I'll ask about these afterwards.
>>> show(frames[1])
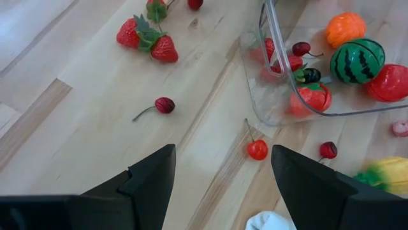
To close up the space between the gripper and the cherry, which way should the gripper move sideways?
right
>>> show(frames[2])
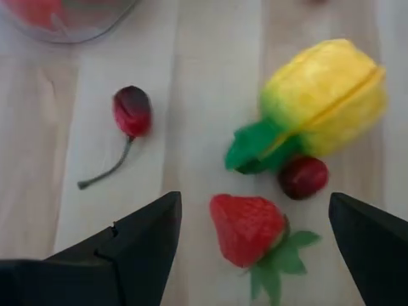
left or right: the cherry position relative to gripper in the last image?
right
